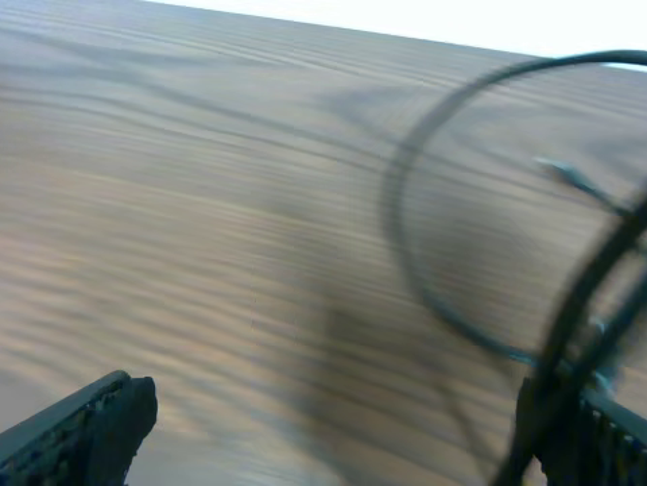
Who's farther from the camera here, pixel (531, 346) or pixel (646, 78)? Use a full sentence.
Between pixel (531, 346) and pixel (646, 78), the object deeper in the scene is pixel (646, 78).
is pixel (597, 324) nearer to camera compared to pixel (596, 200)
yes
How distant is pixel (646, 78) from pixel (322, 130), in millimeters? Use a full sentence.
Between pixel (322, 130) and pixel (646, 78), the distance is 270 millimeters.
